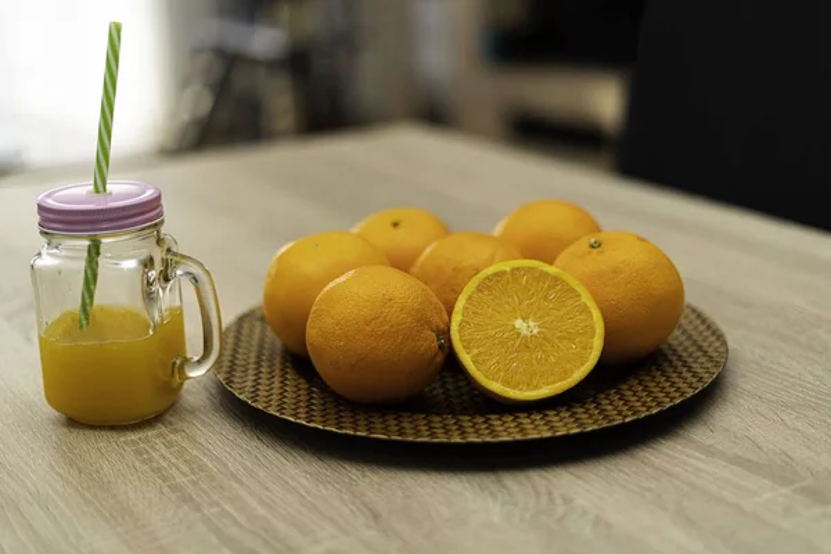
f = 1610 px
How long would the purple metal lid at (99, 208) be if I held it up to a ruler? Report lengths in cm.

approximately 6.6 cm

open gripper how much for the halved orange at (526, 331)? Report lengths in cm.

approximately 7.8 cm

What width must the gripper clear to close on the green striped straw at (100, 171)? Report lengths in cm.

approximately 0.6 cm

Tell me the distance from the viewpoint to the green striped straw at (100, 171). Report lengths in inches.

approximately 33.7 in

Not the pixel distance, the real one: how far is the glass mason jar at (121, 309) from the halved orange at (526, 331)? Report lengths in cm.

approximately 22.6 cm

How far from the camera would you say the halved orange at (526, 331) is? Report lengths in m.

approximately 0.881 m

